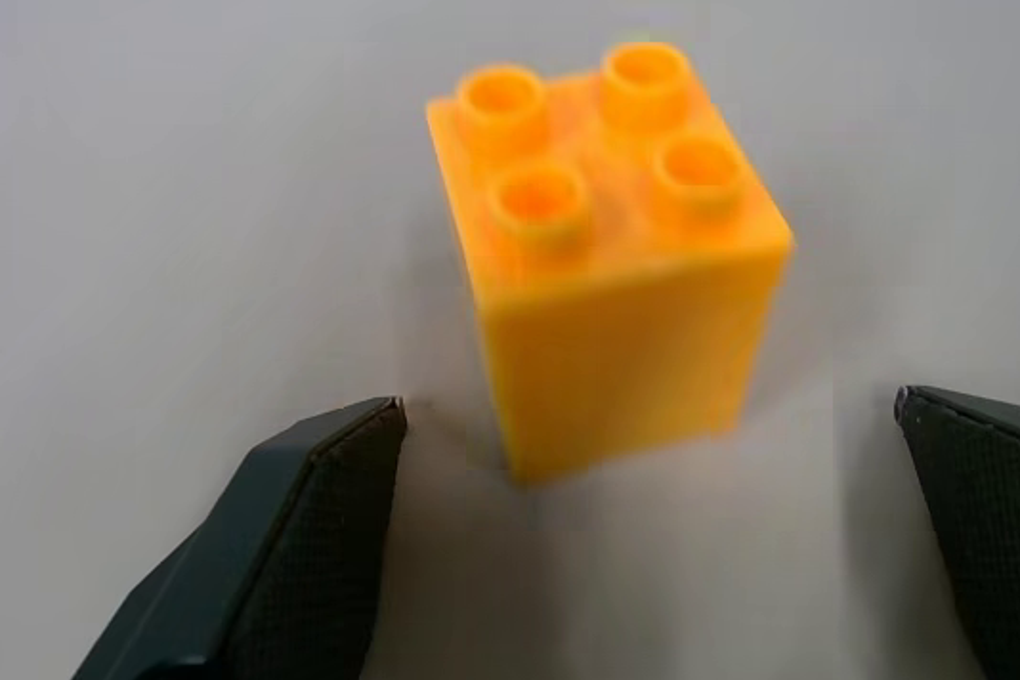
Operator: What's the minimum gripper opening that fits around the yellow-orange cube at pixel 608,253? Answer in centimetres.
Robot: Roughly 3.4 centimetres.
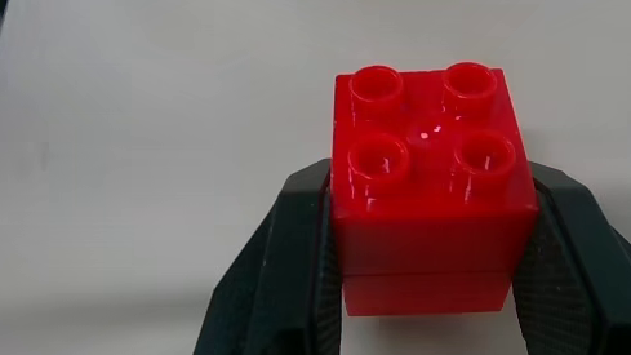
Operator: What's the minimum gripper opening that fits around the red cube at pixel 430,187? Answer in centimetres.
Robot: Roughly 2.9 centimetres.
